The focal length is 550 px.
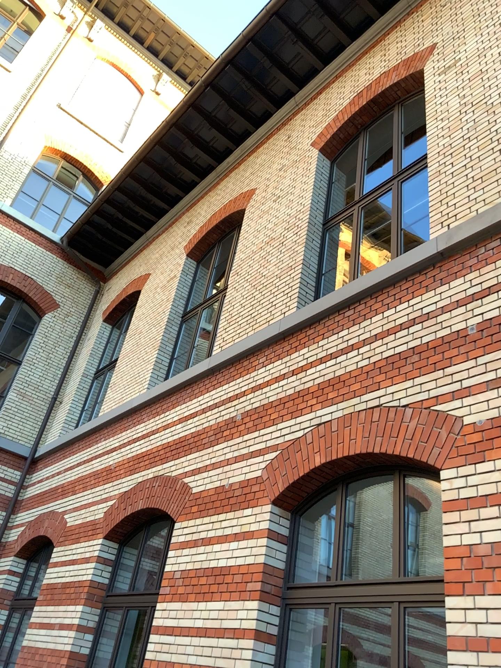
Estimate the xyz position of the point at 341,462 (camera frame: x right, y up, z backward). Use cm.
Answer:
(76, -111, -455)

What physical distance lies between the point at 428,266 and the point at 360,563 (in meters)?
2.52

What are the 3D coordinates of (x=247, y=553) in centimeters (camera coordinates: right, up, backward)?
(-1, -197, -483)

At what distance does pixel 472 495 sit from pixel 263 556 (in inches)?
77.1

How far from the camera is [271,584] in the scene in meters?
4.52

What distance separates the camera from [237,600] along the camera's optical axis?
4809 millimetres

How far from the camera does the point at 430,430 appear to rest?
13.0 ft

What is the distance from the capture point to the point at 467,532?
3.35 m

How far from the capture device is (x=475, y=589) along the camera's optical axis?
3.13 metres

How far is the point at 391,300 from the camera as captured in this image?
4934 millimetres

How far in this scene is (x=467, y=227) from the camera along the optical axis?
14.7 ft

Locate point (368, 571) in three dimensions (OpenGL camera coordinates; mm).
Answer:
(900, -1857, -4215)

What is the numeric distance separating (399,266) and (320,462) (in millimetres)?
1853

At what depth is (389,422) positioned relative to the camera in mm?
4297

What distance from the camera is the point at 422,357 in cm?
436
